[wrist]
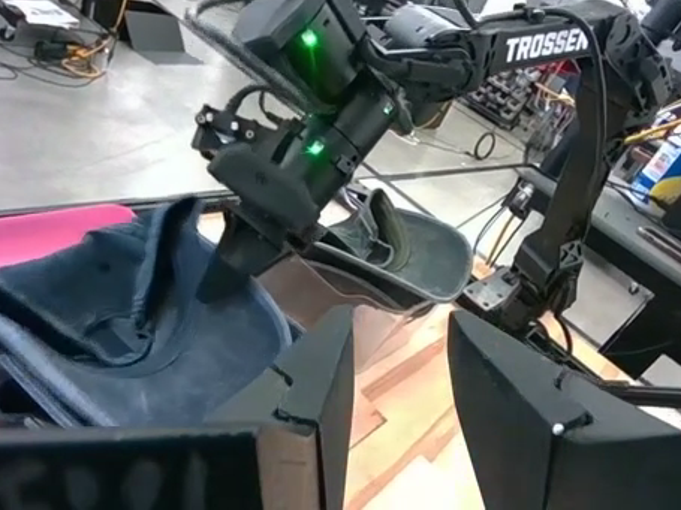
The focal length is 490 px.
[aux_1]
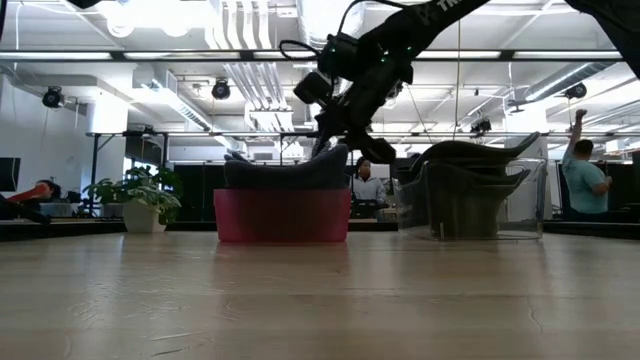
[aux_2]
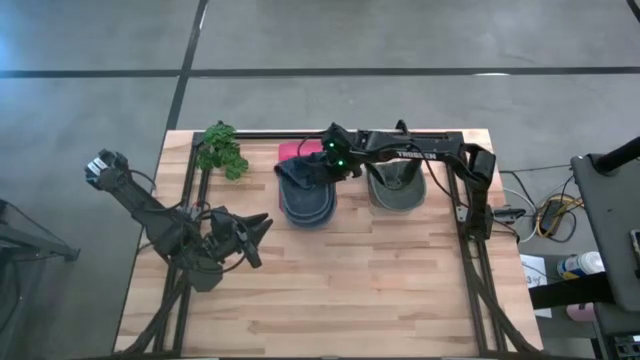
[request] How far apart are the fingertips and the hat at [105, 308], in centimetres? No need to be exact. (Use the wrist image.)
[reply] 35 centimetres
